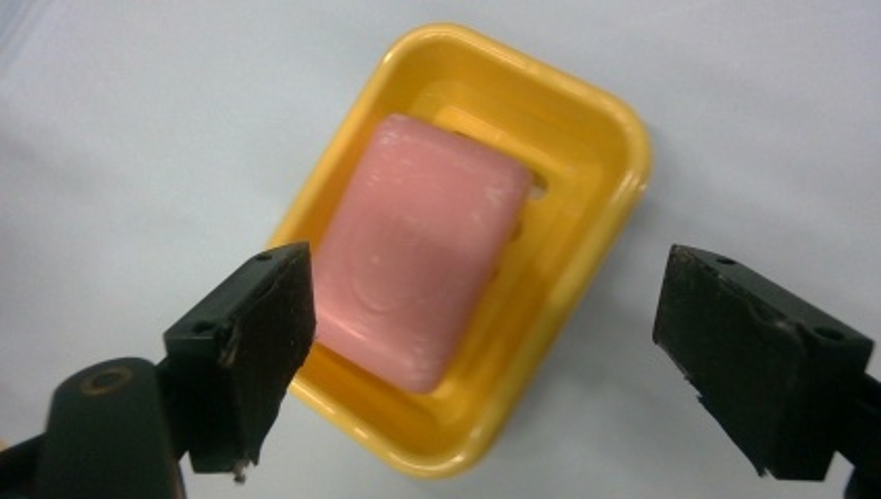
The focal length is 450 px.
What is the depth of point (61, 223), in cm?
20.5
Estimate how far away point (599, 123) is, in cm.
13.7
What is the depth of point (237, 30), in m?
0.20
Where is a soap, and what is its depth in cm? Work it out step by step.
Position in the image: (416, 250)
Edges: (353, 363), (464, 135)
Span in pixels = sqrt((464 - 353)^2 + (363 - 135)^2) = 254 px
Physical span: about 7.7 cm
Distance from the camera = focal length * physical span / span in pixels = 450 * 7.7 / 254 = 13.6 cm
